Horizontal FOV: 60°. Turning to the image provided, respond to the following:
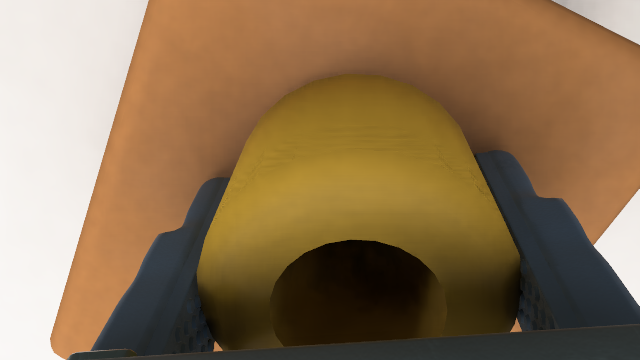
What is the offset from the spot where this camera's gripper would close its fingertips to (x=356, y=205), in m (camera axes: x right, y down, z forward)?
(-0.004, 0.000, -0.062)

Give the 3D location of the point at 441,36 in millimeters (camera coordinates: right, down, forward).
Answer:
(31, -37, 143)

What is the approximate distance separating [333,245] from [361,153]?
68 mm

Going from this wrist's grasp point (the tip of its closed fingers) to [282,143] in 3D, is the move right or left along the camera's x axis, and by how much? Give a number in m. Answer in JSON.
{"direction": "left", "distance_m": 0.018}

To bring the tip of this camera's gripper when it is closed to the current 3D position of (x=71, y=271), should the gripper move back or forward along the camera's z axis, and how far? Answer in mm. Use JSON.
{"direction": "forward", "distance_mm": 23}

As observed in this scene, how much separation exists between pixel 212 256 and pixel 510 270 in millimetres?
59

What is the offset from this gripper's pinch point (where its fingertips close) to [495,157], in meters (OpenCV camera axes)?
(0.036, -0.010, -0.014)

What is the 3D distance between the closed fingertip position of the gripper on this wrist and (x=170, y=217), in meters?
0.058

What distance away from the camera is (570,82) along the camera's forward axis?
14.7 cm

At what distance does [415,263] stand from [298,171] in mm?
55

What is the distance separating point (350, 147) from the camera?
0.104 meters

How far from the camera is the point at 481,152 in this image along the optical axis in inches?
6.17

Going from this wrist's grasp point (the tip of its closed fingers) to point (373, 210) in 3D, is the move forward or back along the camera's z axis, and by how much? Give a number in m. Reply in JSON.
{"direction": "back", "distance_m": 0.062}

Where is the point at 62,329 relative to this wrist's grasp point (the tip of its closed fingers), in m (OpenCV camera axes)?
(-0.100, 0.048, 0.032)

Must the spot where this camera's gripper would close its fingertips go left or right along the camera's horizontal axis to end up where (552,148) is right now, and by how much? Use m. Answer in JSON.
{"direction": "right", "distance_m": 0.054}

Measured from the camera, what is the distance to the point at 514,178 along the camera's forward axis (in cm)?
13.8

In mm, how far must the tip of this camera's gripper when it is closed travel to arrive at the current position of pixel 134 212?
68

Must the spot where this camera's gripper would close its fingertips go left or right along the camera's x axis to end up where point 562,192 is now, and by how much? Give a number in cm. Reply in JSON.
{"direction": "right", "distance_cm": 5.9}

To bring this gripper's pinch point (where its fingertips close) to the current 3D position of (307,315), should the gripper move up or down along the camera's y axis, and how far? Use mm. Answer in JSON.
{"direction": "down", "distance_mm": 28}

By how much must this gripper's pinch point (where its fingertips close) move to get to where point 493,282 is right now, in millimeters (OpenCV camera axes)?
(23, 16, -56)
